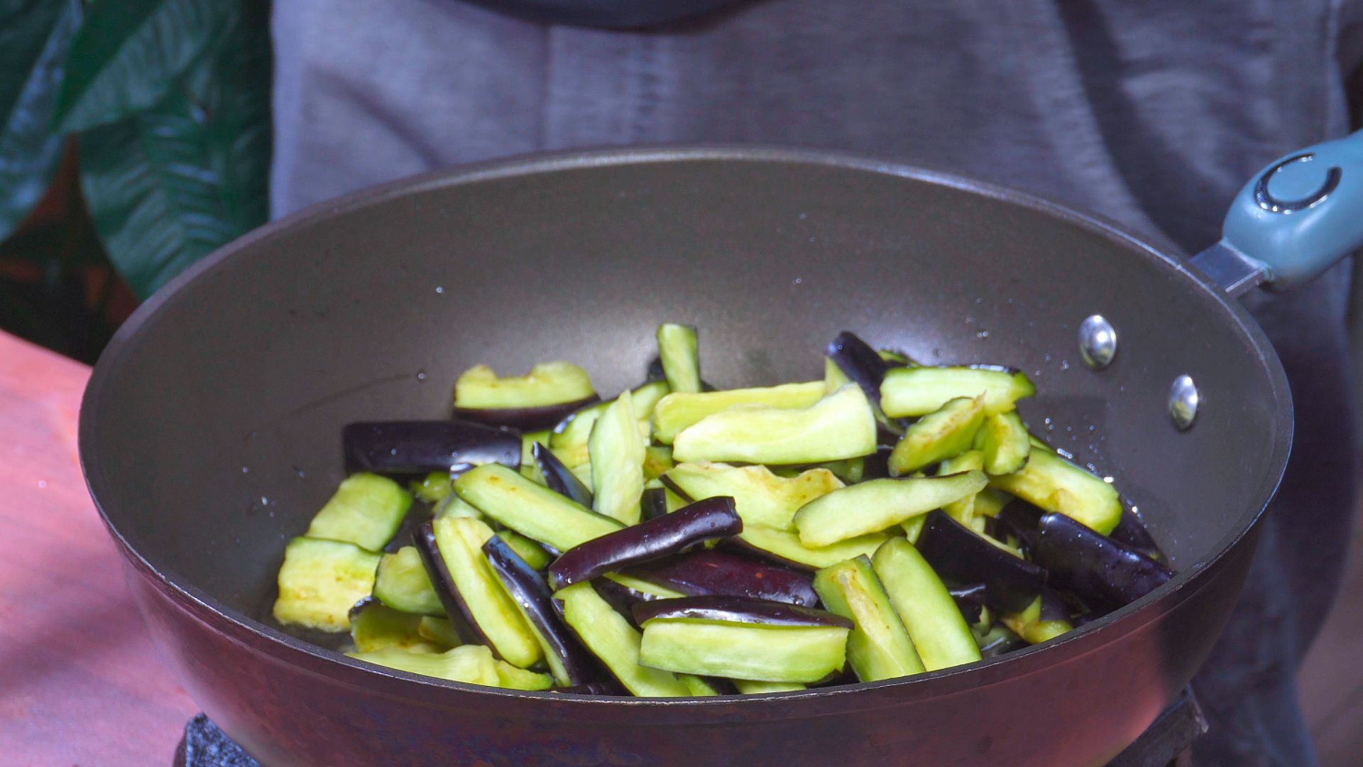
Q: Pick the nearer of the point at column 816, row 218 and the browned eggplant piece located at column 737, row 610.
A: The browned eggplant piece located at column 737, row 610
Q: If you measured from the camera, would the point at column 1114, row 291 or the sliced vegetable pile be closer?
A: The sliced vegetable pile
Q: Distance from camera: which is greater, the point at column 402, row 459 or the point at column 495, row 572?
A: The point at column 402, row 459
